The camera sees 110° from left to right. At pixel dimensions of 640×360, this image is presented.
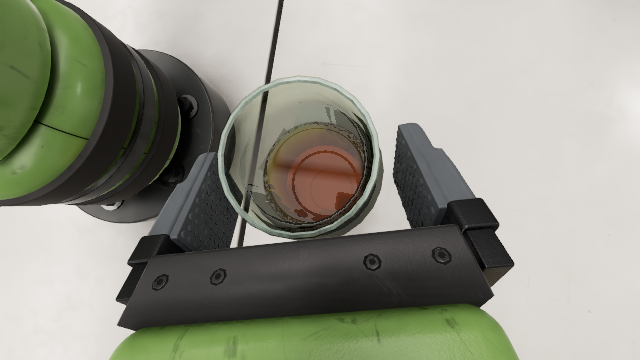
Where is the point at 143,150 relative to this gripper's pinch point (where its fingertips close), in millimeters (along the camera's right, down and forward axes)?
(-126, -13, 39)

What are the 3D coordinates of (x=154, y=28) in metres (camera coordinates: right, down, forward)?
(-0.209, -0.191, 0.288)

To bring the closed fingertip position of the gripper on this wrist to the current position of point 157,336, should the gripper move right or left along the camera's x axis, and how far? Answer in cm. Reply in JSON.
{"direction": "left", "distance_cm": 3.5}

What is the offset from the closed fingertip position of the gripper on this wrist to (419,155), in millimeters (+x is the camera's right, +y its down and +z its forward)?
(47, -2, -35)

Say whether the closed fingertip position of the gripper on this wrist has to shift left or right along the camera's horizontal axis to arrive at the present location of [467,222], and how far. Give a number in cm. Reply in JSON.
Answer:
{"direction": "right", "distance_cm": 5.1}

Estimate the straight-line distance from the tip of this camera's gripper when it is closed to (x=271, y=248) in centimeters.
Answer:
7.0

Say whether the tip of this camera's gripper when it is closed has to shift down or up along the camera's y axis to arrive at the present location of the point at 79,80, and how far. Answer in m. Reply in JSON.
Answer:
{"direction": "up", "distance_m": 0.048}

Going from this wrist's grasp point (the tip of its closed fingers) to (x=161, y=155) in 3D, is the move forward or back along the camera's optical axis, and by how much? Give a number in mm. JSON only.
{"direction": "forward", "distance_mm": 54}

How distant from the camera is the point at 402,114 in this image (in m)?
0.245

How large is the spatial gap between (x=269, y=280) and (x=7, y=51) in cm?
16.1

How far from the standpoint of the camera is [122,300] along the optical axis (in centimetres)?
7.2

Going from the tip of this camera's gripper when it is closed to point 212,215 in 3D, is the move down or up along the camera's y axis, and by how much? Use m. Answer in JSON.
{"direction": "down", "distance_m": 0.026}

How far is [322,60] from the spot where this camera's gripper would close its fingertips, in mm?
182

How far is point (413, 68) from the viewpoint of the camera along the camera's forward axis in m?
0.248

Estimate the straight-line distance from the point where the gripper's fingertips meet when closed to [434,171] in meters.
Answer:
0.066

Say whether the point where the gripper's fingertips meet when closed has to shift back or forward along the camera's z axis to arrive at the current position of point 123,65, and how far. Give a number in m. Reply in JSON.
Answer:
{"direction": "forward", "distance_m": 0.019}

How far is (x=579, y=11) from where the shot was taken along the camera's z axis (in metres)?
0.236

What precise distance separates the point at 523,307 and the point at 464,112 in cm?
19.7

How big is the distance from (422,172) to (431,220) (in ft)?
0.061

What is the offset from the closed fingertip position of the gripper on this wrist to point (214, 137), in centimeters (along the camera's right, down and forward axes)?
(-9.5, -3.2, 8.7)
